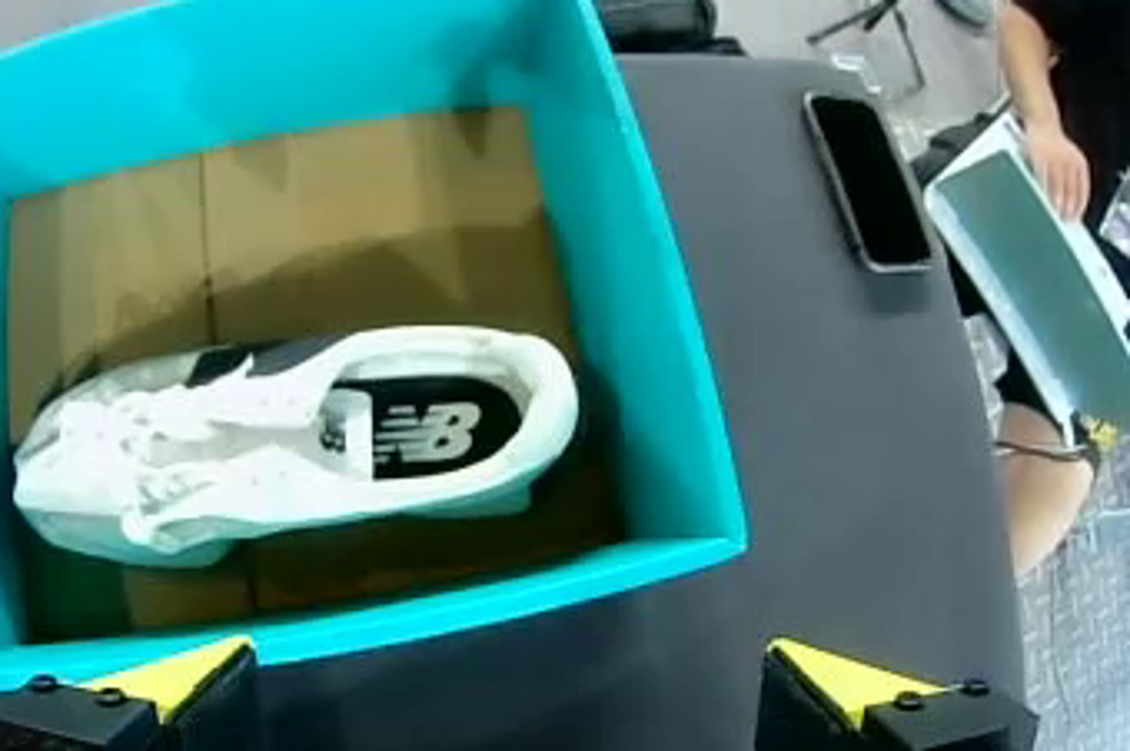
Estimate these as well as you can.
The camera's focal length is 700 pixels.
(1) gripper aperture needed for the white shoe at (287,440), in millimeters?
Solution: 78 millimeters
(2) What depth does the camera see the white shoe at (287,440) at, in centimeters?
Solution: 27.7 centimeters
